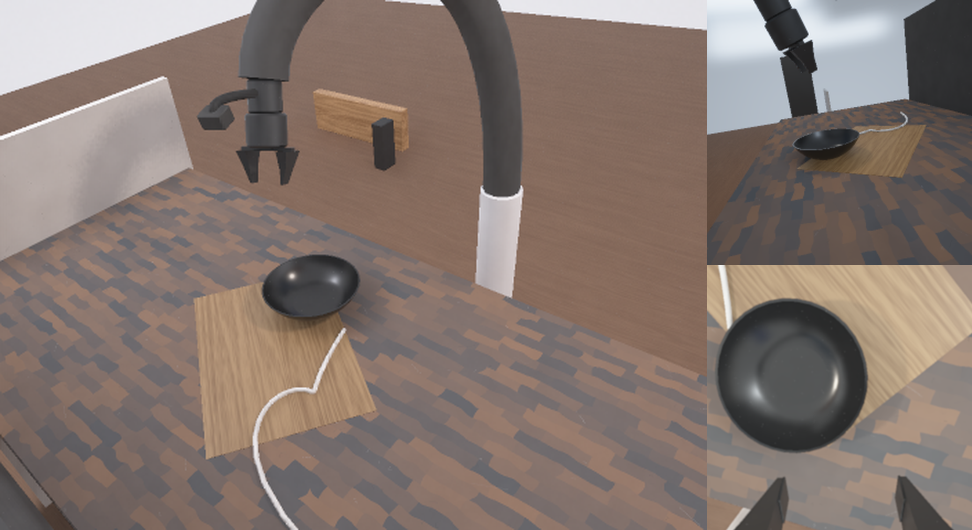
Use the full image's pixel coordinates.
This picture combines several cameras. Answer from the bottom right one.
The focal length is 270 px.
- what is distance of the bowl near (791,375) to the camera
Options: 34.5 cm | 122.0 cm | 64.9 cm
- 34.5 cm
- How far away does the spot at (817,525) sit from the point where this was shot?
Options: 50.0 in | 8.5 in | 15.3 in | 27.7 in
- 15.3 in
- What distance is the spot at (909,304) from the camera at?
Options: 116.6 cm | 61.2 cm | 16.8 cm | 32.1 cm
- 32.1 cm
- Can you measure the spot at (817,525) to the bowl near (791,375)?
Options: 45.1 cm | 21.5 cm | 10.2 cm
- 21.5 cm
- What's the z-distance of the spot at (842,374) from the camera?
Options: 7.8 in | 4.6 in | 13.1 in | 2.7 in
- 13.1 in
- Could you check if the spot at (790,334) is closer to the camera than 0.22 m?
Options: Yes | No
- No
